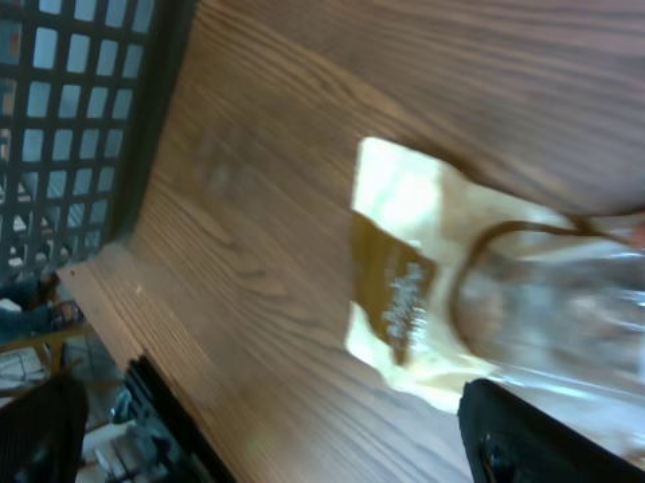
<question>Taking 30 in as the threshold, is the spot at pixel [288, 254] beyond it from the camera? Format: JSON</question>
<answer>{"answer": false}</answer>
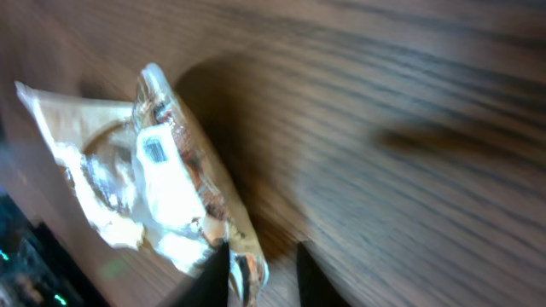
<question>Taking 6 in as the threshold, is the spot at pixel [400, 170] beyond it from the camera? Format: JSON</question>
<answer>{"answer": false}</answer>
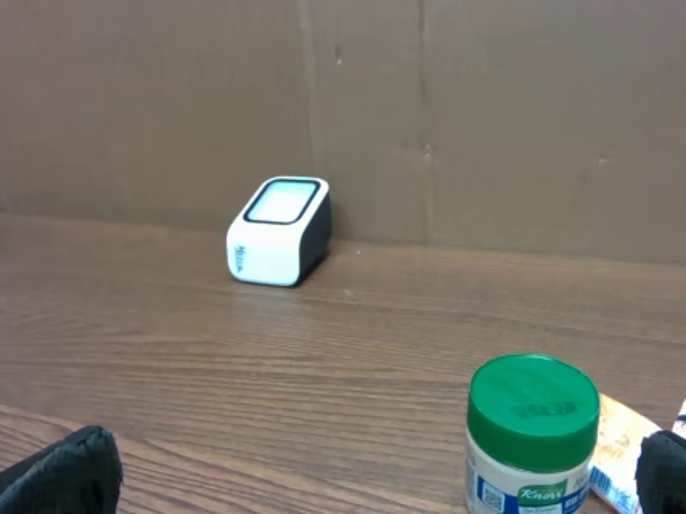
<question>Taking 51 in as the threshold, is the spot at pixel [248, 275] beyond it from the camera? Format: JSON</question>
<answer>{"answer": false}</answer>
